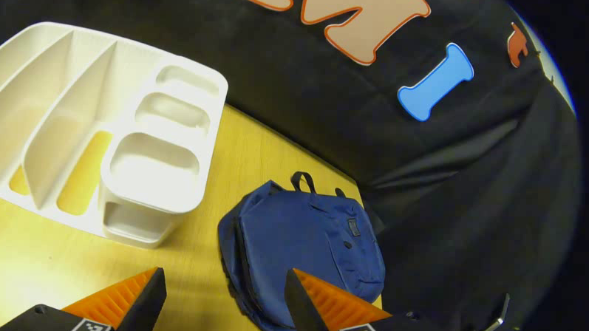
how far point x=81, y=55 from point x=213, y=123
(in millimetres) ~244 millimetres
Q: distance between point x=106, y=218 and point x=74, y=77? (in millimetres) ~260 millimetres
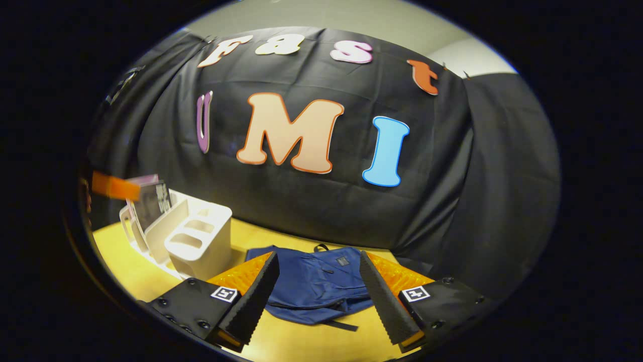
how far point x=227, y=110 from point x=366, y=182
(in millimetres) ~666 millimetres
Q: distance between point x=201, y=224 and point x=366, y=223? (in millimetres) ~604 millimetres
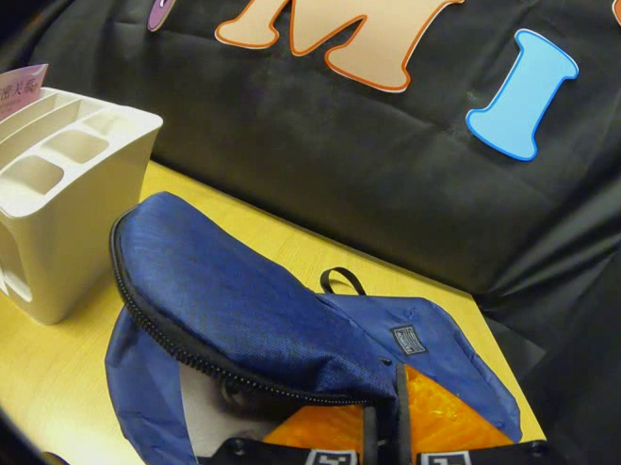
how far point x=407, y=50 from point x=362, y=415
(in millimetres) ~561 millimetres
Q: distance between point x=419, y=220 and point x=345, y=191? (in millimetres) ~161 millimetres
